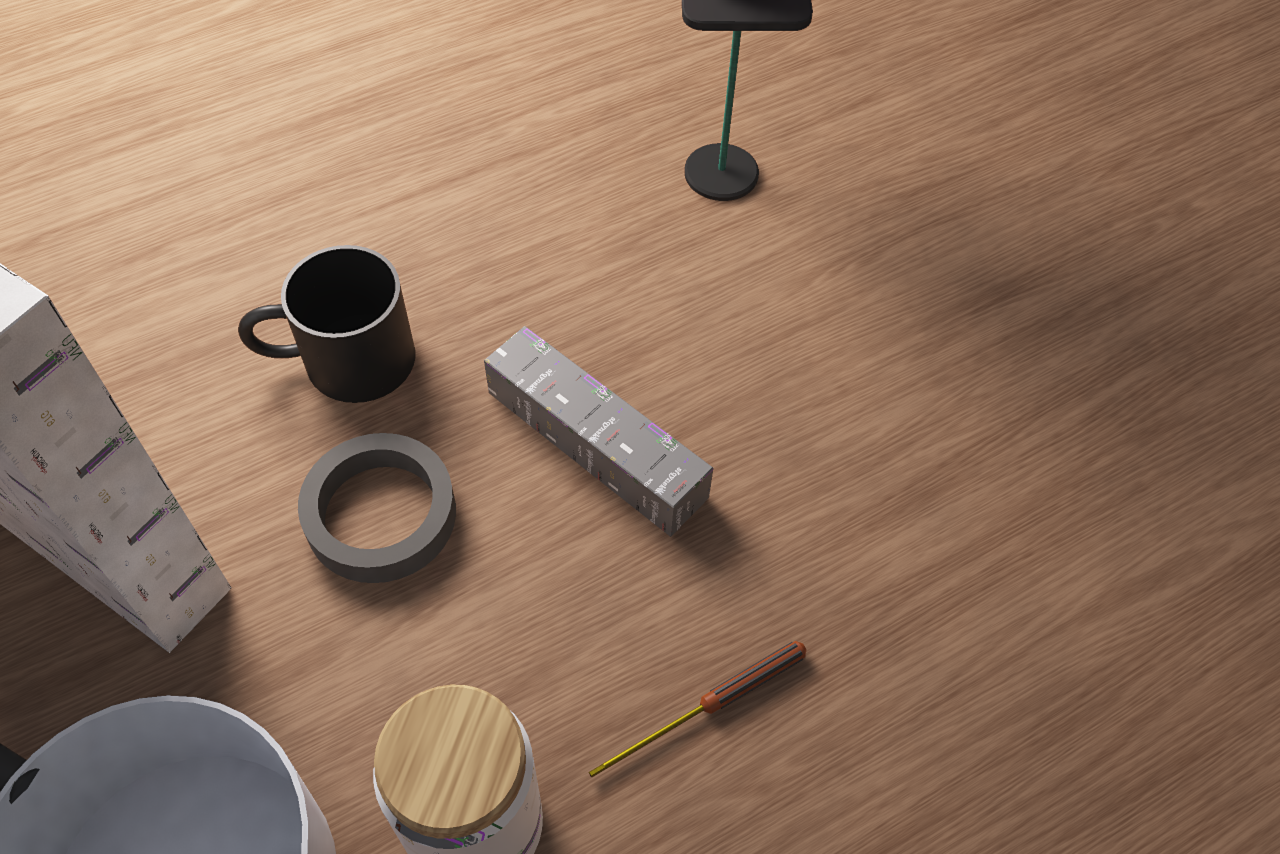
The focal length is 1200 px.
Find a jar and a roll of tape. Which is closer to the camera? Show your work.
Jar: pixel (458, 775), depth ≈ 59.7 cm
Roll of tape: pixel (360, 461), depth ≈ 83.2 cm
Depths: 59.7 < 83.2
Closer: jar
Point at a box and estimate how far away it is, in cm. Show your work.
Location: (599, 430)
Endpoints: (498, 349), (698, 507)
Span in pixels = √((698 − 498)² + (507 − 349)²) = 255 px
Real span ≈ 18.0 cm
Depth = focal length × real span ÷ span in pixels = 1200 × 18.0 ÷ 255 = 84.7 cm
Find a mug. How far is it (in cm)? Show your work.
Location: (336, 307)
Endpoints: (288, 273), (398, 385)
Span in pixels = √((398 − 288)² + (385 − 273)²) = 157 px
Real span ≈ 10.9 cm
Depth = focal length × real span ÷ span in pixels = 1200 × 10.9 ÷ 157 = 83.3 cm
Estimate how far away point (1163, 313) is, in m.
0.934
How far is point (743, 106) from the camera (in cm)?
104.5
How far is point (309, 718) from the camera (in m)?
0.748
